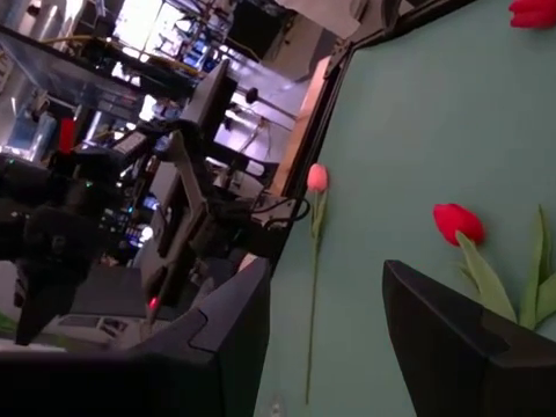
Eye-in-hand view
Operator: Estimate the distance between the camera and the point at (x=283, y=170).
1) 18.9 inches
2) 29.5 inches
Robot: 2
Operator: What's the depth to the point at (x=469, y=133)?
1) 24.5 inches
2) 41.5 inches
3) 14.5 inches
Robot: 3
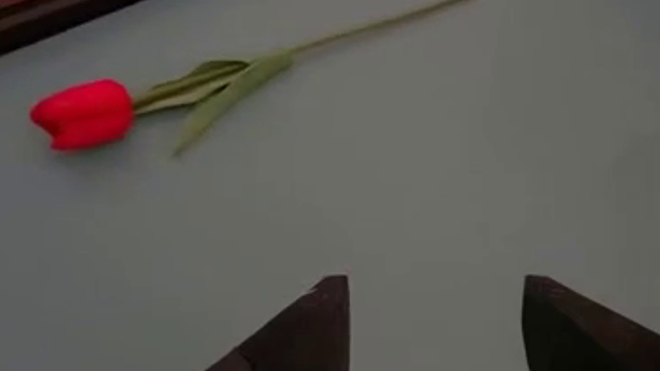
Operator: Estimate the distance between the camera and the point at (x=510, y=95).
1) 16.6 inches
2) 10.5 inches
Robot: 1
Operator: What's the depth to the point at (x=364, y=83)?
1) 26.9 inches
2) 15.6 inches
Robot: 2
